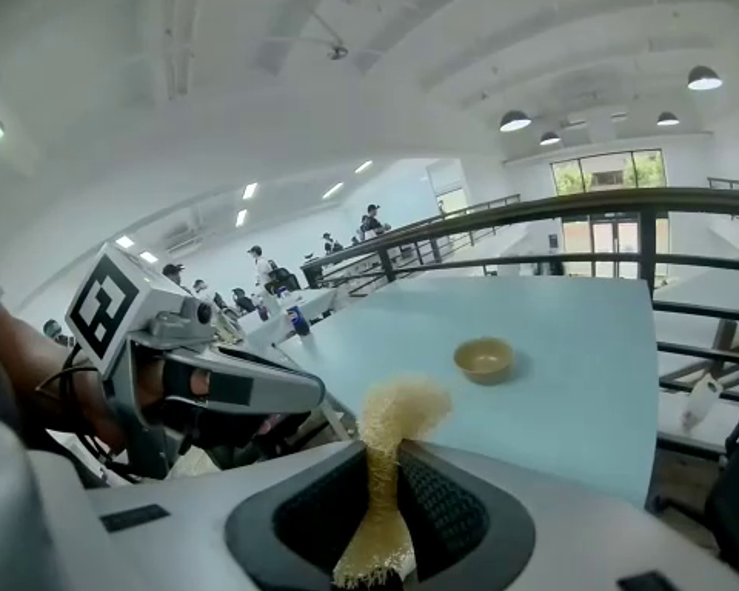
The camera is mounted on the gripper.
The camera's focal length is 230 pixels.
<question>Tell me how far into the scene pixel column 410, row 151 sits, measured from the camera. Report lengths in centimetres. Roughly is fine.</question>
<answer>399 centimetres</answer>
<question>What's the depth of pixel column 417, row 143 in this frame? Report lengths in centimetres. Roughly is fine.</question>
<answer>408 centimetres</answer>
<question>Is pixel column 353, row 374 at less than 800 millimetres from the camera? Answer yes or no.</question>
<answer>Yes</answer>
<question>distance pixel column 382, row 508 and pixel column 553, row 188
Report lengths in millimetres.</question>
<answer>8586 millimetres</answer>
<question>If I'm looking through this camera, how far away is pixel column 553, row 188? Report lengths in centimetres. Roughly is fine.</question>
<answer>568 centimetres</answer>
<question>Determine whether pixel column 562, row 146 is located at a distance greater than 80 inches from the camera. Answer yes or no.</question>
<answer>Yes</answer>
